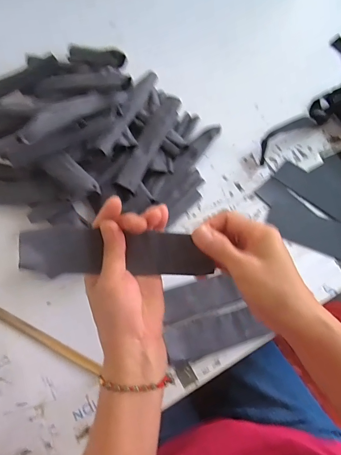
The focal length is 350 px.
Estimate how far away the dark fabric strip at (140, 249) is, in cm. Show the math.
Edges: (18, 262), (214, 262)
Physical size ≈ 18.9 cm
Size in the image = 214 − 18 = 196 px
Depth = focal length × physical size / size in the image = 350 × 18.9 / 196 = 33.7 cm
